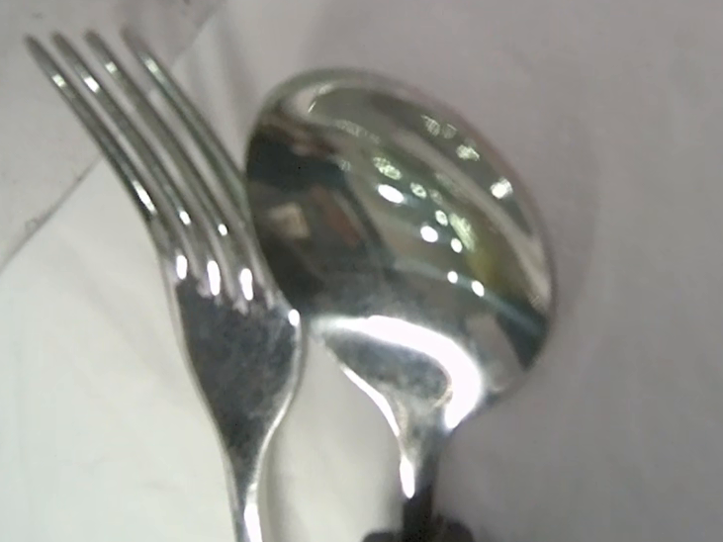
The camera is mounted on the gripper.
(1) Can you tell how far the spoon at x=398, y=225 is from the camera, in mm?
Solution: About 76 millimeters
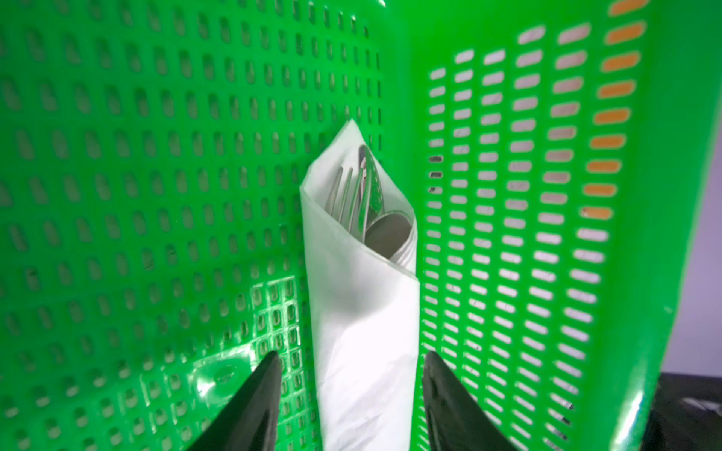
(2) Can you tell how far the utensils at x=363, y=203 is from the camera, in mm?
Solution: About 118 millimeters
